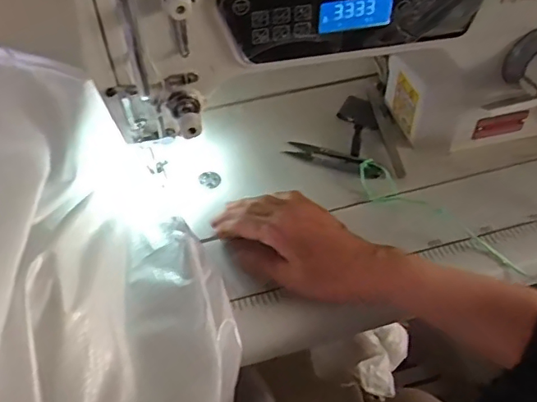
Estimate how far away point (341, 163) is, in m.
0.540
